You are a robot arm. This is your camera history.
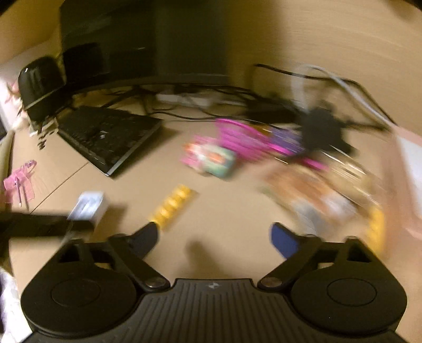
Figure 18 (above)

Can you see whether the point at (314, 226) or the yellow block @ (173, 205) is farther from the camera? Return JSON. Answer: {"value": "yellow block @ (173, 205)"}
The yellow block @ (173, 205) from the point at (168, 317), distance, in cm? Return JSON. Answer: {"value_cm": 18.9}
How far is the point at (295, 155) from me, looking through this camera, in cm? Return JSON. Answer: {"value_cm": 22.5}
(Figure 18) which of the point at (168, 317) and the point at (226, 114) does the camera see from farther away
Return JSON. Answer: {"value": "point at (226, 114)"}
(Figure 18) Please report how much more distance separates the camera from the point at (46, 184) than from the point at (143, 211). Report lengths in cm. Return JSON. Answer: {"value_cm": 7.3}
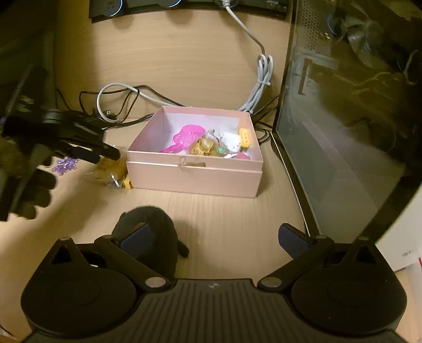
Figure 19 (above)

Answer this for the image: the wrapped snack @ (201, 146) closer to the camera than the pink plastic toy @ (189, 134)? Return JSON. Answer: {"value": true}
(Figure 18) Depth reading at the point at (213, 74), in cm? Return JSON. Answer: {"value_cm": 28.7}
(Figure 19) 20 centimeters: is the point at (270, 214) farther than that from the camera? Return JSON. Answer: {"value": true}
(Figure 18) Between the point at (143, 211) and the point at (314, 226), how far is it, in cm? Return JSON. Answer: {"value_cm": 19.7}
